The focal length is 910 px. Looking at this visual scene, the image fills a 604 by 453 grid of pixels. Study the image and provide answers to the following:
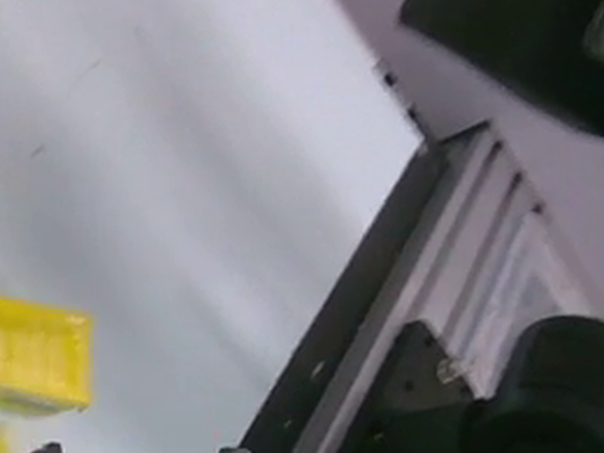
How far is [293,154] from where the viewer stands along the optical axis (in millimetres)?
536

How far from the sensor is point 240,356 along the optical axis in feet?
1.47

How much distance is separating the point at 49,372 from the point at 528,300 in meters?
0.44

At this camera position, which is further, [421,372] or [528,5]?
[421,372]

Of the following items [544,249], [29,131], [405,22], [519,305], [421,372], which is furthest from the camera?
[544,249]

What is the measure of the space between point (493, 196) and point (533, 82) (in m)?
0.42

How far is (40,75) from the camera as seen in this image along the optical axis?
16.23 inches

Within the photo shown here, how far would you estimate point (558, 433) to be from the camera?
1.288 feet

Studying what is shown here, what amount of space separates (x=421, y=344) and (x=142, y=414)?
21.3cm

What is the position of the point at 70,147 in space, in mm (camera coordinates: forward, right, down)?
(411, -105, -36)

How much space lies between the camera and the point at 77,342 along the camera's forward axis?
33.2cm

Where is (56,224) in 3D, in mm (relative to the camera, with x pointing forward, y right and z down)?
(389, -107, -2)

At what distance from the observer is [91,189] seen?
411 millimetres

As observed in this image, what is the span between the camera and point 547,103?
0.28 m

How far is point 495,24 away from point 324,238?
270 mm

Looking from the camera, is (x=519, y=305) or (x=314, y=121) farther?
(x=519, y=305)

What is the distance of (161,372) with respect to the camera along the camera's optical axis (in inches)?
15.98

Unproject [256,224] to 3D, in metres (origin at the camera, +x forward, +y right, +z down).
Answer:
(0.491, -0.025, -0.001)

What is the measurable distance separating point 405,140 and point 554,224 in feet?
0.58

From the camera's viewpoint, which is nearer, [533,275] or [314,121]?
[314,121]

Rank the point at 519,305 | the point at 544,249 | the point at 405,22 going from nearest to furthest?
the point at 405,22 < the point at 519,305 < the point at 544,249

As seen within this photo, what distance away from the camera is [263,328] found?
0.47 meters

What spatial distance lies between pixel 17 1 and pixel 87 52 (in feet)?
0.13
